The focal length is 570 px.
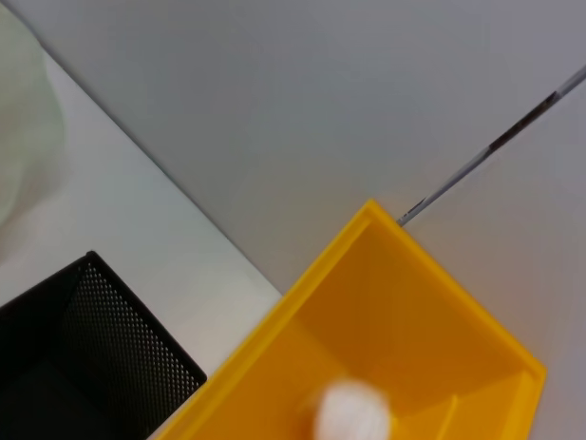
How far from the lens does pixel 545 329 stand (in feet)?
1.01

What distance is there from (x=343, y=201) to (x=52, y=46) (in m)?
0.25

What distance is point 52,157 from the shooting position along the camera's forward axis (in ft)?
1.15

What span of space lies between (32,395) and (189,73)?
20.3 centimetres

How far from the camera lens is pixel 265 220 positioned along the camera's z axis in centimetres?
38.8

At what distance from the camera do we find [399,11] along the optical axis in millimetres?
269

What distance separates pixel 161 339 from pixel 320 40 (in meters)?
0.17

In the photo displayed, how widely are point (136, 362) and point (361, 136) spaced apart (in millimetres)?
162

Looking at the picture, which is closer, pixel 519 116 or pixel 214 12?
pixel 519 116

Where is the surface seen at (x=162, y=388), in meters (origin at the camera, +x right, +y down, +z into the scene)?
(-0.058, 0.075, 0.256)

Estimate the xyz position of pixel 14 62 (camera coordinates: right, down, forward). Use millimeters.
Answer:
(-173, -98, 362)

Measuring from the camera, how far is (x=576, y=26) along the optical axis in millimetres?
232

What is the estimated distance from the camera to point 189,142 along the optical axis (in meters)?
0.39

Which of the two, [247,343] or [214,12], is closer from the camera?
[247,343]

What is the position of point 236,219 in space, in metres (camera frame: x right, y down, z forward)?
(-0.040, -0.001, 0.403)

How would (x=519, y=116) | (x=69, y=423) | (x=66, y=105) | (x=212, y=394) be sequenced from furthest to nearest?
(x=66, y=105) → (x=69, y=423) → (x=519, y=116) → (x=212, y=394)

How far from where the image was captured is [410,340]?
355 mm

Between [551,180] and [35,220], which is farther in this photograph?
[35,220]

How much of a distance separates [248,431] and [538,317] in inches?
6.97

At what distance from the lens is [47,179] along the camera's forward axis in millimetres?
367

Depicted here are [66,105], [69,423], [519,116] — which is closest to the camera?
[519,116]

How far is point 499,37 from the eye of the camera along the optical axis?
9.85 inches

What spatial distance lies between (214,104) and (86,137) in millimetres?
105
